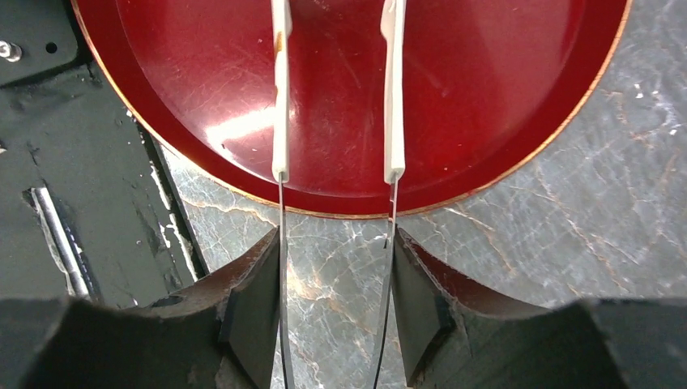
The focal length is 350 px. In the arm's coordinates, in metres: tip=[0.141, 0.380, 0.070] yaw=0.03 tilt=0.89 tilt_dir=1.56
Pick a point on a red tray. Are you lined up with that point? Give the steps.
Red tray: at (506, 58)
Spot straight below the gripper: (333, 223)
Offset right in the image ≈ 0.103 m
Offset up in the image ≈ 0.098 m
Image right, in the arm's axes = (cos(yaw), sin(yaw)) = (cos(0.03), sin(0.03)) = (1.000, 0.030)
Image up, in the arm's axes = (-sin(yaw), cos(yaw)) = (-0.030, 1.000)
Move = offset right × image right + offset up × image up = 0.103 × (1.000, 0.030) + 0.098 × (-0.030, 1.000) = (0.100, 0.101) m
New position = tip + move = (0.141, 0.380) + (0.100, 0.101) = (0.241, 0.481) m
Distance to move = √(0.100² + 0.101²) = 0.142 m
Lined up (within 0.02 m)? 0.142 ≥ 0.02, so no
